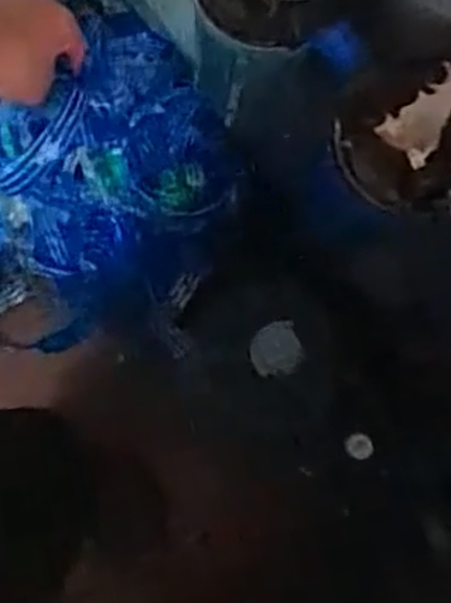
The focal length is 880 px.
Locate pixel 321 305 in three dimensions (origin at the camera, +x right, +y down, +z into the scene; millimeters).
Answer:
(128, 1, 1217)

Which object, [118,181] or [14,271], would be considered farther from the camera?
[14,271]

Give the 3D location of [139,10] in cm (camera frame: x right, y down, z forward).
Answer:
(-13.9, -46.9, 136.9)

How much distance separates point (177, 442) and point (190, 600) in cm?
22.5

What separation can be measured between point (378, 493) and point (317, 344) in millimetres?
209

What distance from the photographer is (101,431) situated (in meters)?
1.311

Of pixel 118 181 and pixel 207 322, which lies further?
pixel 207 322

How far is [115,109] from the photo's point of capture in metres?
0.961

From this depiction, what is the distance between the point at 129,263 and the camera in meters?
1.203

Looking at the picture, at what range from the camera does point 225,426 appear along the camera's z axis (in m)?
1.288

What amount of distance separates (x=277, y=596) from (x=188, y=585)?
0.130m

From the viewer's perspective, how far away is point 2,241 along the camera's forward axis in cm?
120.3

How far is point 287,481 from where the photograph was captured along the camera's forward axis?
4.200 ft

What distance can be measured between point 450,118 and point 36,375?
0.825 m

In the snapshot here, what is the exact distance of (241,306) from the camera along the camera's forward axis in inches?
48.99

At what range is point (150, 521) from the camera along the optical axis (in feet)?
4.337

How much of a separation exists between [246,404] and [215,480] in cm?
11.9

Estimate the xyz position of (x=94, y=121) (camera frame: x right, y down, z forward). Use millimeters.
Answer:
(-147, -201, 961)

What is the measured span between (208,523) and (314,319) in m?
0.330

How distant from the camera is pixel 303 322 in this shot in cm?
122.7
